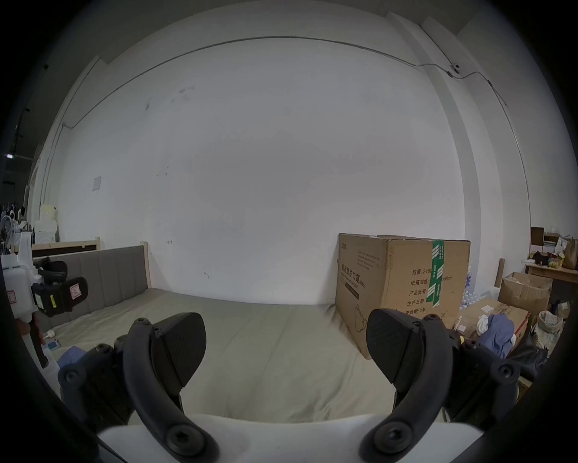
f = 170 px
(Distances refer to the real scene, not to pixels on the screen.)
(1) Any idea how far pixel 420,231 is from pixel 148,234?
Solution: 224.8 cm
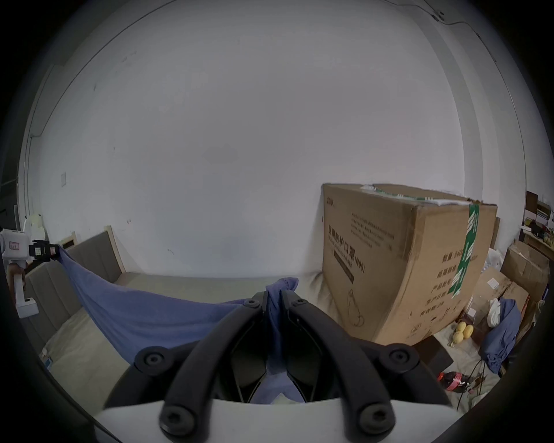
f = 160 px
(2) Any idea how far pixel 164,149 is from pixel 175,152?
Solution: 8.2 cm
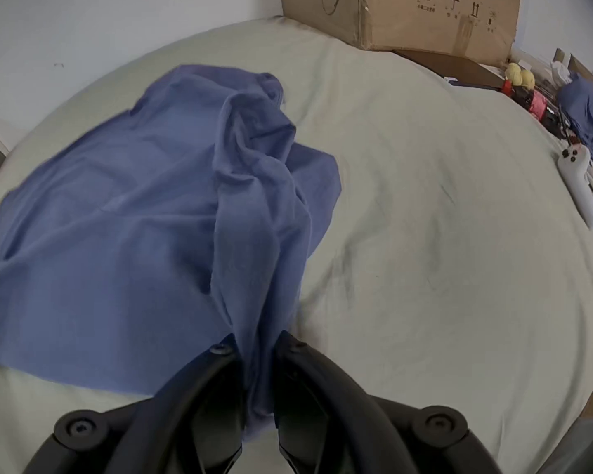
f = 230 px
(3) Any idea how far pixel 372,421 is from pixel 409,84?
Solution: 35.4 cm
